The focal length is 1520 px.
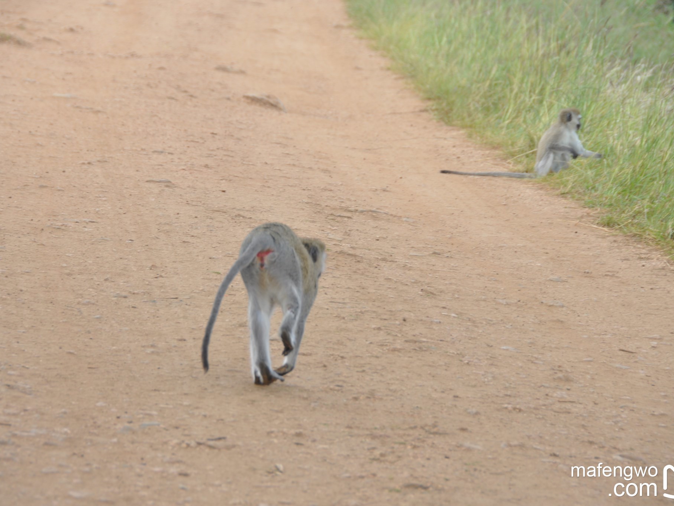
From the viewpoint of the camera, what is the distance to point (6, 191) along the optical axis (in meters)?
12.9

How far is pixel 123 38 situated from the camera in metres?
27.7

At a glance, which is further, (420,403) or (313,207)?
(313,207)

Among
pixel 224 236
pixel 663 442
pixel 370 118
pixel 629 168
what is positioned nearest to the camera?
pixel 663 442

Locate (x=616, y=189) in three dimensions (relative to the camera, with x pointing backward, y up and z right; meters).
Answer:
(-15.89, 0.66, 2.92)

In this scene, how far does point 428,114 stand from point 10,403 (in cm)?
1626

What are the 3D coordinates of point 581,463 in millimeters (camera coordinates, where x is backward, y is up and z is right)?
(-6941, -961, 1116)

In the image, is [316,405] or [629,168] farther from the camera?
[629,168]

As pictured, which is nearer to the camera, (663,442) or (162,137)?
(663,442)

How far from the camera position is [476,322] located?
10124mm

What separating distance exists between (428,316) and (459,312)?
371 mm

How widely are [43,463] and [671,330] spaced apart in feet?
18.7

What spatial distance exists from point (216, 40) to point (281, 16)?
7595 mm

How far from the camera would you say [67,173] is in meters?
14.2

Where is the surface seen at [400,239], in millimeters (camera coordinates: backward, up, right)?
(-13082, 117, 544)

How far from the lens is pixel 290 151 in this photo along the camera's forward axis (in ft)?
58.1

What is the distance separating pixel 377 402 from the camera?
25.3 ft

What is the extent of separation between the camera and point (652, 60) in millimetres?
22391

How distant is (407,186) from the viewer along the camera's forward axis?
1635 cm

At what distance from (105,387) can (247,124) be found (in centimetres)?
1248

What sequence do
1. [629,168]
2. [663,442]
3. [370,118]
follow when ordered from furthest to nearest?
1. [370,118]
2. [629,168]
3. [663,442]

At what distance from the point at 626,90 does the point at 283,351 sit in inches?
471

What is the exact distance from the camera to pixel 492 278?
11876mm
